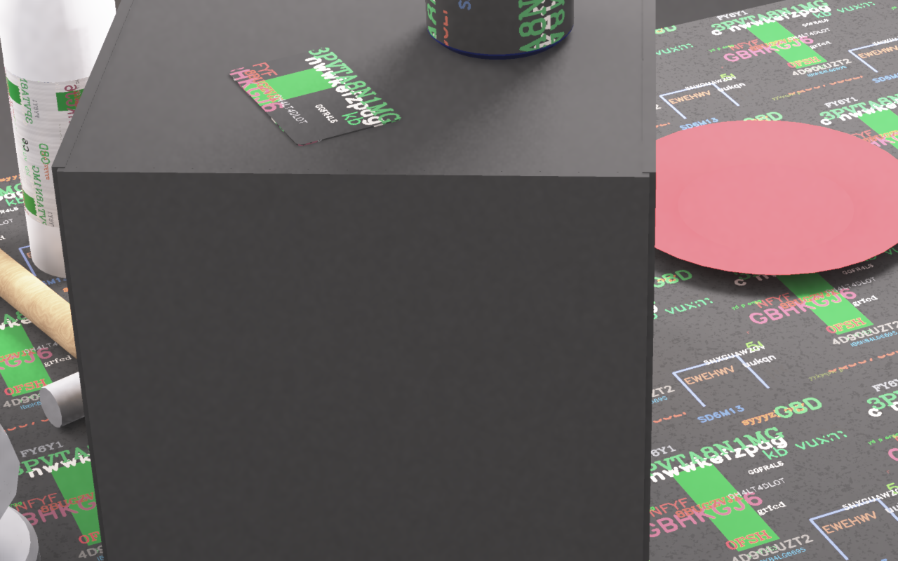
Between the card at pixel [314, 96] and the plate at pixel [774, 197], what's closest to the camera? The card, by the look of it.
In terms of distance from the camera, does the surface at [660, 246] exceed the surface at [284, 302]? yes
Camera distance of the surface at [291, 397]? Estimated at 117.0 cm.
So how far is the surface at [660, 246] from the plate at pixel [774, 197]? My estimate is 11.7 cm.
